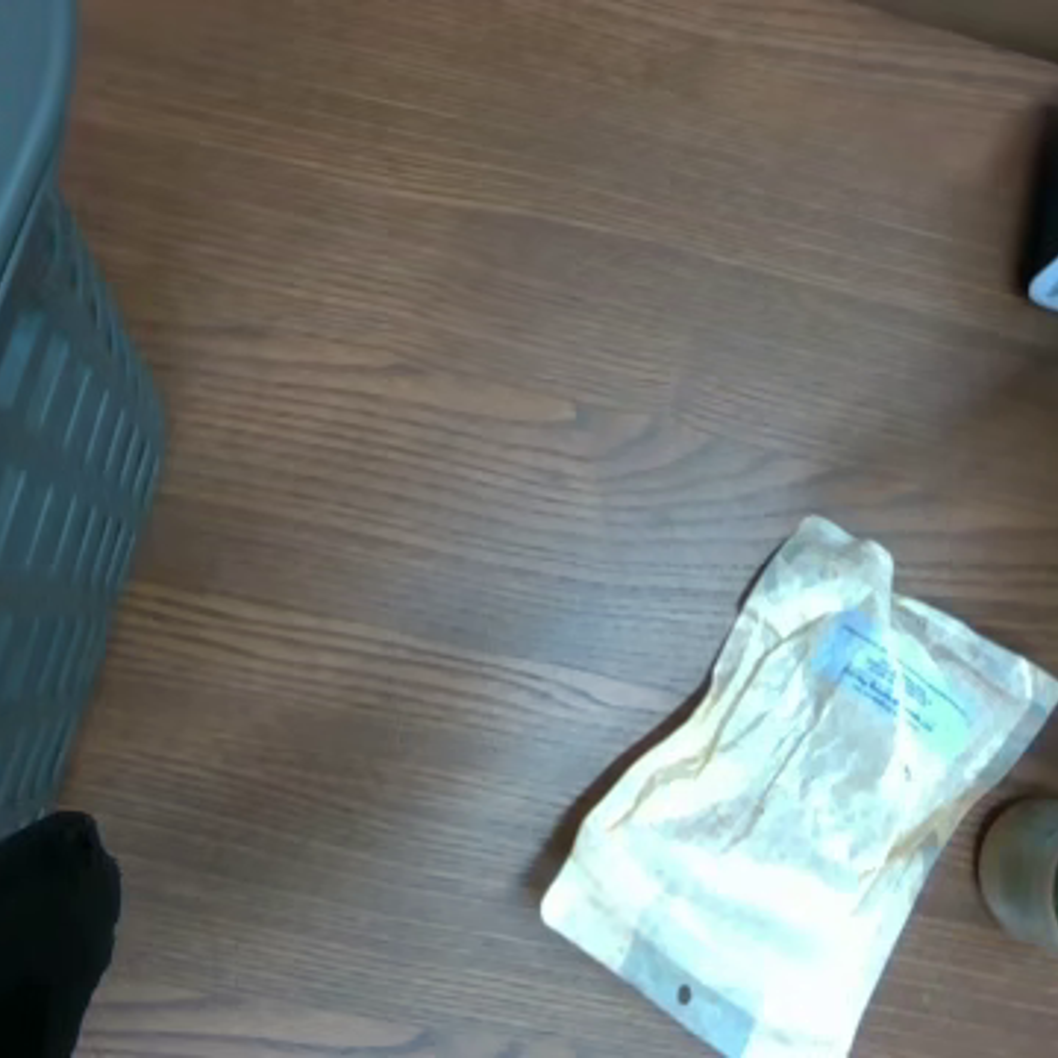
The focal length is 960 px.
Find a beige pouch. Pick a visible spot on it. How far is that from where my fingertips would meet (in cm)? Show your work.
Where the fingertips would meet: at (570, 870), depth ~ 9.5 cm
Beige pouch: at (736, 886), depth ~ 40.9 cm
Forward = object depth - fingertip depth = 40.9 - 9.5 = 31.4 cm
Right of the fingertips ~ 6.8 cm
Down from the fingertips ~ 11.8 cm
Distance = sqrt(forward**2 + right**2 + down**2) = sqrt(31.4**2 + 6.8**2 + 11.8**2) = 34.2 cm
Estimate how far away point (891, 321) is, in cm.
48.6
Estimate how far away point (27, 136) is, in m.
0.168
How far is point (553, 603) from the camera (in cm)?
44.1
